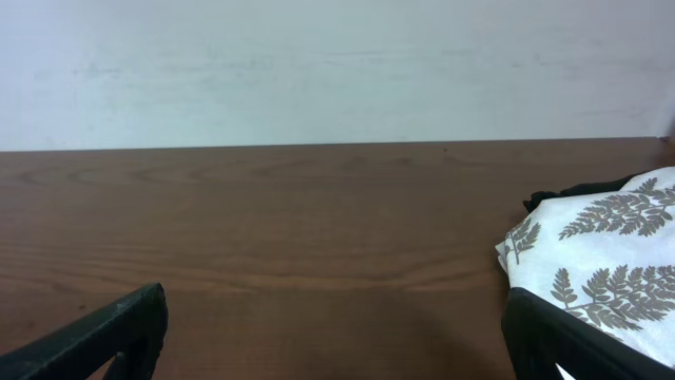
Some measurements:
- how far left-right is the fern-print cloth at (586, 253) relative to the hand
- Around 18.7 centimetres right.
- Suppose you drive the end effector forward by 8.2 centimetres. Would you still come up short of the fern-print cloth? Write 1 for yes and 0 for no.
- 1
